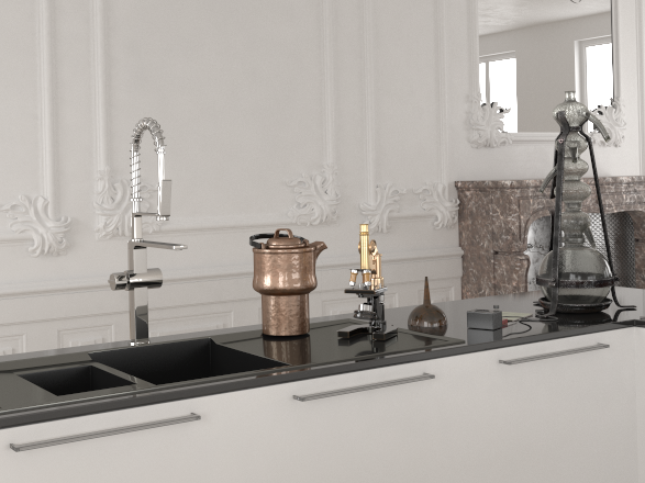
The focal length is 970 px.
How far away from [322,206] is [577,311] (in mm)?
2930

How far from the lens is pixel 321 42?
565 centimetres

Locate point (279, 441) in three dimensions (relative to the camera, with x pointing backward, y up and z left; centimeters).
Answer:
(-210, -42, 9)

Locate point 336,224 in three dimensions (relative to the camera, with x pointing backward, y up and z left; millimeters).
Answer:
(-5768, 103, -83)

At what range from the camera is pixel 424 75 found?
6114mm

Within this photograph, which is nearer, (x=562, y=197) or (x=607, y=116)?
(x=562, y=197)

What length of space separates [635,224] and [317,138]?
2530 mm

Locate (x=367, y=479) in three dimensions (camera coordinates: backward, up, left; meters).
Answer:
(-2.24, -0.53, -0.10)

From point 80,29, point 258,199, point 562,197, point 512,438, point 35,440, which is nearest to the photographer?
point 35,440

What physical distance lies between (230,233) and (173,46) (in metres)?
1.07

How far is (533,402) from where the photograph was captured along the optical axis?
8.32 feet

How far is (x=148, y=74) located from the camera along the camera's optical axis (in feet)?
16.5

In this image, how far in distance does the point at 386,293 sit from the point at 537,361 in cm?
346

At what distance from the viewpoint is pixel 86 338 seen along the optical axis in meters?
4.91

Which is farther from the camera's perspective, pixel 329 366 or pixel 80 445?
pixel 329 366

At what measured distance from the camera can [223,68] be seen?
5.29m

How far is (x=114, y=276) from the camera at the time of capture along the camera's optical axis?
2453 millimetres

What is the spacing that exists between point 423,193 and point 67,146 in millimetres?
2336

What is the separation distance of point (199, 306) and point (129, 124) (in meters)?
1.05

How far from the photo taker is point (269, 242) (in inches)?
102

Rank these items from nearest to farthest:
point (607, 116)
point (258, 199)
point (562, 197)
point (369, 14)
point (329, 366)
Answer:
point (329, 366) < point (562, 197) < point (258, 199) < point (369, 14) < point (607, 116)

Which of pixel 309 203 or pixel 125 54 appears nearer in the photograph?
pixel 125 54

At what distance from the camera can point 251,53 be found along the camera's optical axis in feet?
17.7
